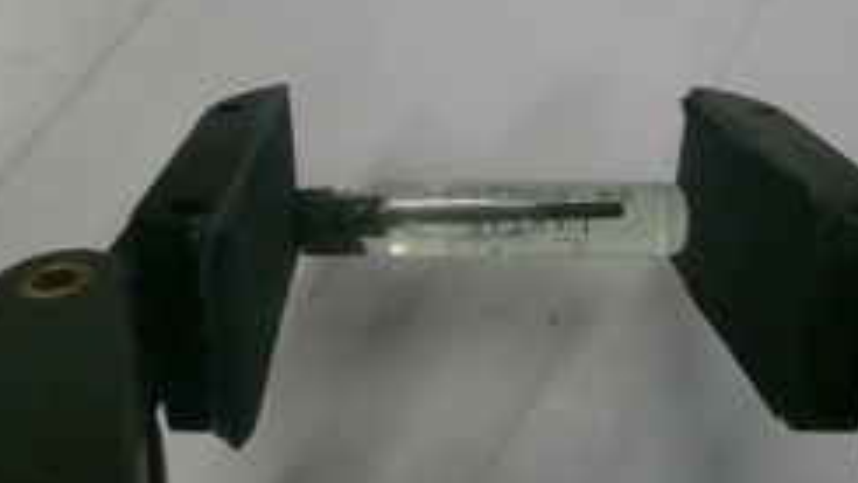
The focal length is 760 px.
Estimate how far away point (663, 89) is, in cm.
13.3
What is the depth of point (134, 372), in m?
0.064
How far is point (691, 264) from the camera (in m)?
0.108
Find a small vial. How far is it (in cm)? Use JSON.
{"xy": [460, 218], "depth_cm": 9.1}
